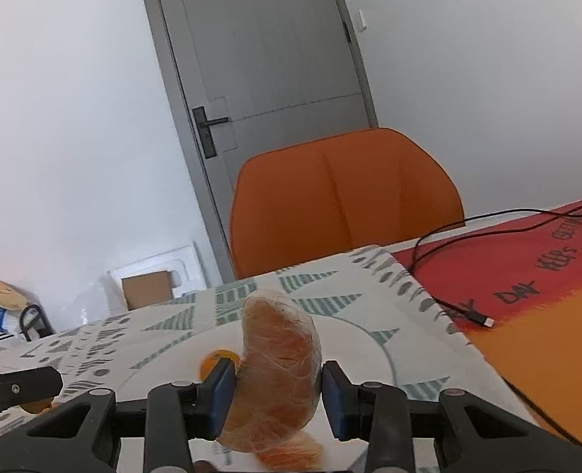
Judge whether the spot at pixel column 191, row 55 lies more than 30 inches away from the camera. yes
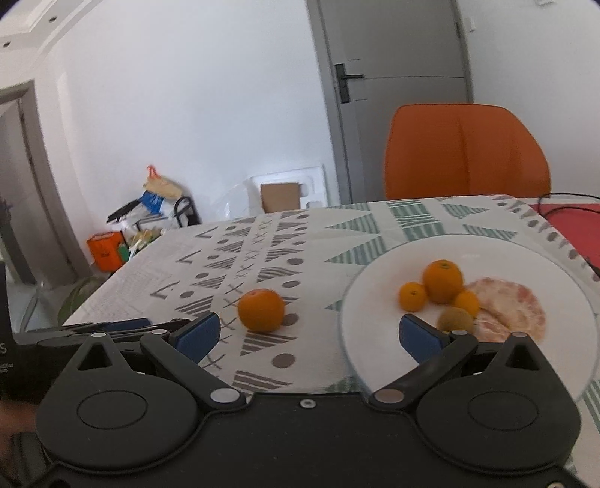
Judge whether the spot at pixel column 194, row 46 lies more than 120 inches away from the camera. no
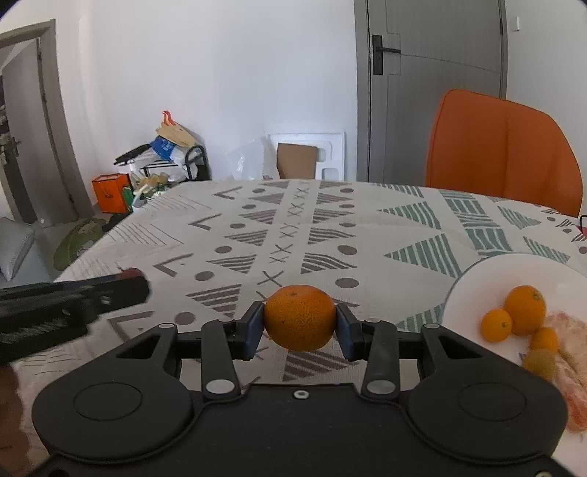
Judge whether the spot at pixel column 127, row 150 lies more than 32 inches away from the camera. yes
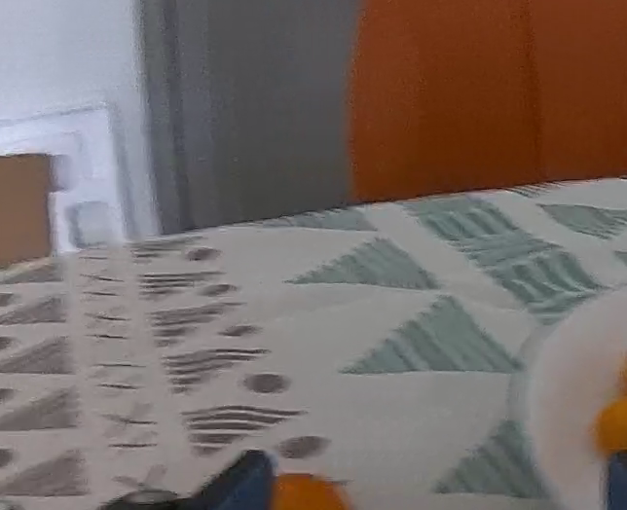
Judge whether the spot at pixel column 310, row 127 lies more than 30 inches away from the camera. yes
